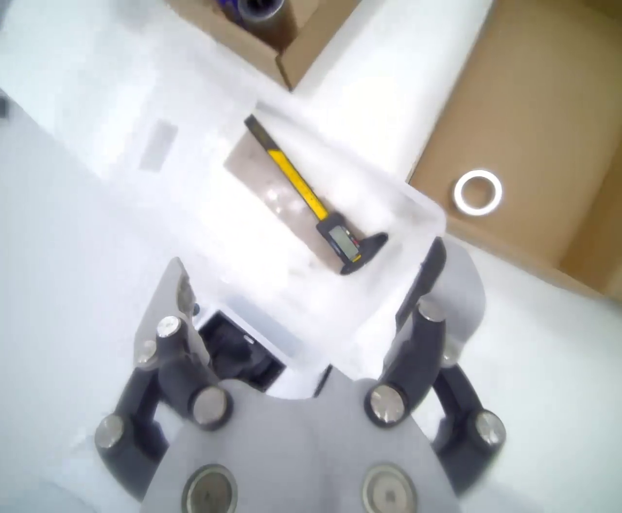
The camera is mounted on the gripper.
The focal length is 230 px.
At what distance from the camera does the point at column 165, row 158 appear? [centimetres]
33.0

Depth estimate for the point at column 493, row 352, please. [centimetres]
27.8

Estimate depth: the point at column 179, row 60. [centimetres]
31.0

